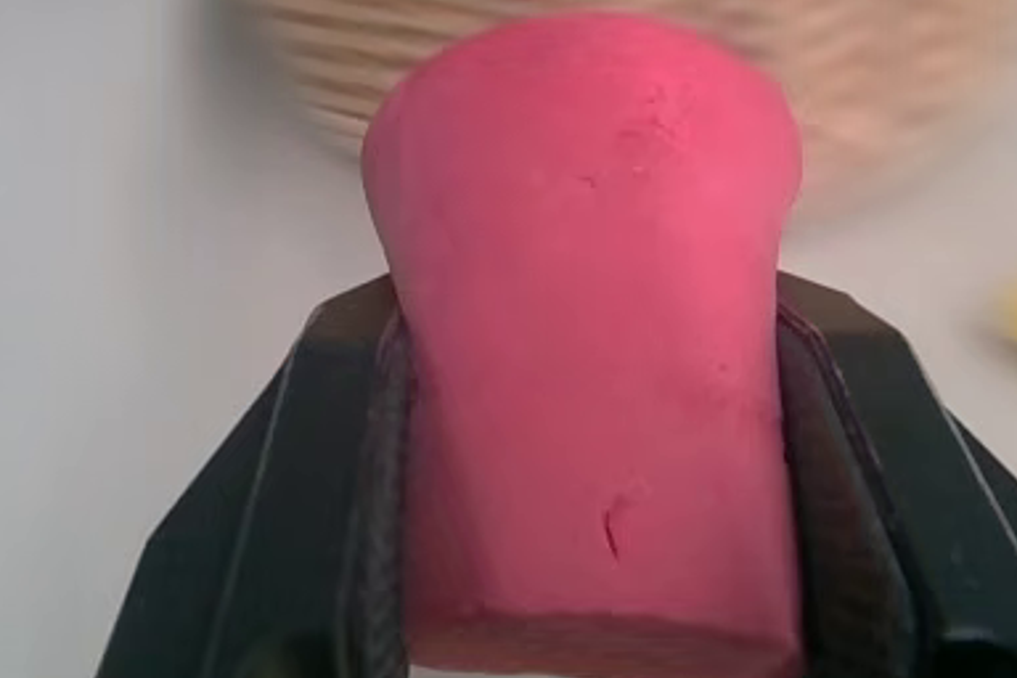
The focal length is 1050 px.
* **object width the pink block:** 27 mm.
* **the pink block major axis length:** 55 mm.
* **the pink block distance from viewpoint:** 83 mm.
